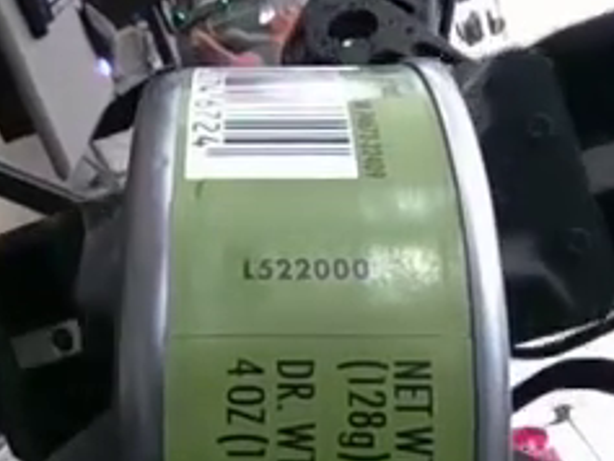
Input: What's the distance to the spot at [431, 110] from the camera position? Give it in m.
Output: 0.087 meters
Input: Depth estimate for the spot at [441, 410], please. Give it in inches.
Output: 2.8 inches
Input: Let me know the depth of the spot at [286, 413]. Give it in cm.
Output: 7.1 centimeters
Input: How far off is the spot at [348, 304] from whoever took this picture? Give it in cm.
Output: 7.3 centimeters
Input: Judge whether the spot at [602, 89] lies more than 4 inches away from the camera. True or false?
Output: true
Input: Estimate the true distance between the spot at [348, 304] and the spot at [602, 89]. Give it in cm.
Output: 14.0 centimeters
